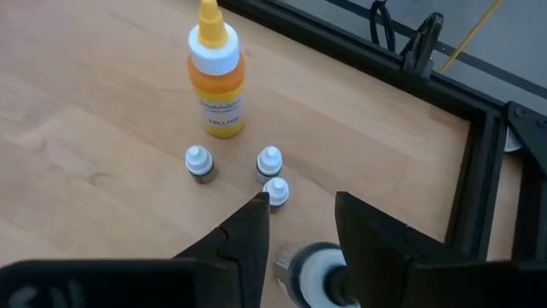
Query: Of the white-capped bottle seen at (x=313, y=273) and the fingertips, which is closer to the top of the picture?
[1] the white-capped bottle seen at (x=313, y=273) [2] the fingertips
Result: [2]
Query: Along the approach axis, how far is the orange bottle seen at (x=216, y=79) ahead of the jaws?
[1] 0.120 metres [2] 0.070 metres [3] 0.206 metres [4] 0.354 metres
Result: [2]
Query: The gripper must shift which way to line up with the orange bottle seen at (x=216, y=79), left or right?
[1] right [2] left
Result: [2]
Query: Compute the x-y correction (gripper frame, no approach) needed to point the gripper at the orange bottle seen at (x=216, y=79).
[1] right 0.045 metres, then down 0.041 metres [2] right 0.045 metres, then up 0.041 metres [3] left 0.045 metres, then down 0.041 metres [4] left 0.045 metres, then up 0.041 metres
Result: [4]
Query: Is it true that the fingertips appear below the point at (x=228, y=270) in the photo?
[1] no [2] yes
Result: [1]
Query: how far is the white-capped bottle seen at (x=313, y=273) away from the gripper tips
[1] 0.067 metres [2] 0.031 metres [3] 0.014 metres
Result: [2]
